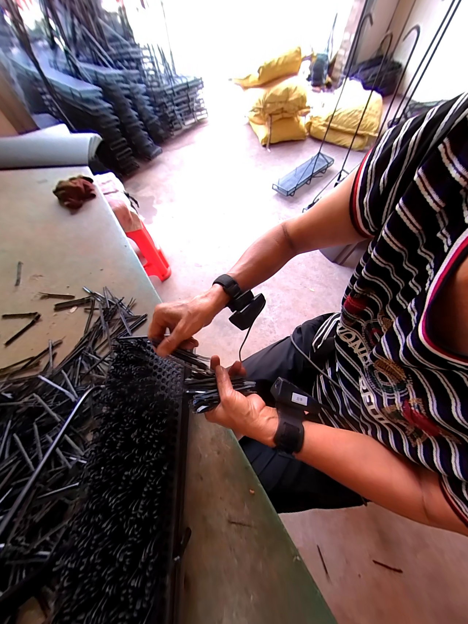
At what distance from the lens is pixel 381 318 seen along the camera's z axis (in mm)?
242

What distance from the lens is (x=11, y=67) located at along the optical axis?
4.210ft

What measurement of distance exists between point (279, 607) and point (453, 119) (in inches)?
23.35

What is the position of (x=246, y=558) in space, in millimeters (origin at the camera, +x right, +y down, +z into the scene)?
(19, 382, 319)

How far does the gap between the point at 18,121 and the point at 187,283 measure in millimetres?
1373

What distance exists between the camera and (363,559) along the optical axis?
708mm

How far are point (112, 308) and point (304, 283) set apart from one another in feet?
3.302

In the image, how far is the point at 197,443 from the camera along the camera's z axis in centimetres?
39.3

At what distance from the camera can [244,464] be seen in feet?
1.220

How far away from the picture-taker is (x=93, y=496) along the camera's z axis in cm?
27.1

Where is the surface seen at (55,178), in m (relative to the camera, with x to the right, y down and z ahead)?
(-0.650, -0.485, 0.748)

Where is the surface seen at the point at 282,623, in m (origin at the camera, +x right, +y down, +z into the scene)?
(0.068, 0.435, 0.287)

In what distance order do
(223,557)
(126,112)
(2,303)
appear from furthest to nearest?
(126,112), (2,303), (223,557)

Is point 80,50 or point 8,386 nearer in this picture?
point 8,386

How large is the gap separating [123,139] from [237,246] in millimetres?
1035

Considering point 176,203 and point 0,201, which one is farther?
point 176,203

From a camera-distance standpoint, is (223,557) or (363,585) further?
(363,585)

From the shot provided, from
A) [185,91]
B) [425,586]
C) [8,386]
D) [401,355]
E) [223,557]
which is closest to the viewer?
[401,355]

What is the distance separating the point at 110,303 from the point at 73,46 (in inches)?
78.07

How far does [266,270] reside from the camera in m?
0.381

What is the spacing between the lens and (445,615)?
0.645 meters

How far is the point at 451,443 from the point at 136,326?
1.760ft

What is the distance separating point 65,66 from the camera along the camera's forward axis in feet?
4.023
